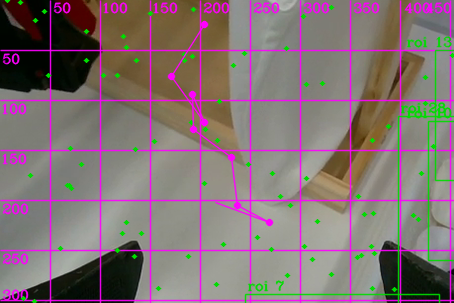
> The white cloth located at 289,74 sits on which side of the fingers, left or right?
Right
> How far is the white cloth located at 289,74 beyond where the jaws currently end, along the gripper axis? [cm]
20 centimeters
